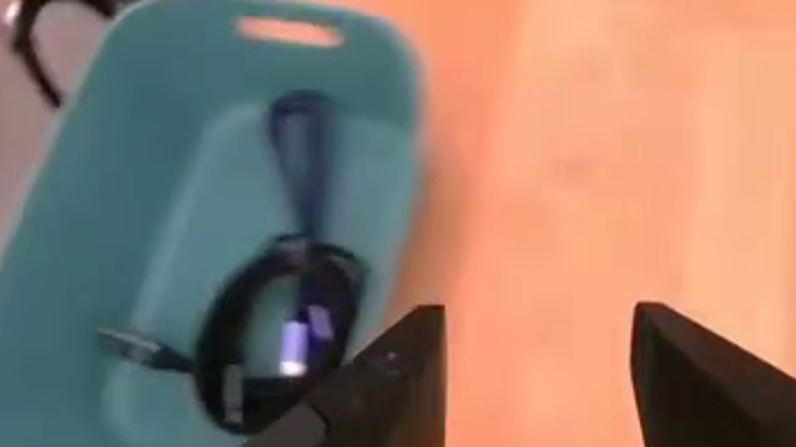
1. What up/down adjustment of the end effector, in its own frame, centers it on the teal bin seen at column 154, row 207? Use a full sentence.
The up/down move of the end effector in its own frame that lines it up with the teal bin seen at column 154, row 207 is 0.06 meters down.
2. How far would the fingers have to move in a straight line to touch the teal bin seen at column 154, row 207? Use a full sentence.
The teal bin lies roughly 0.29 meters from the fingertips.
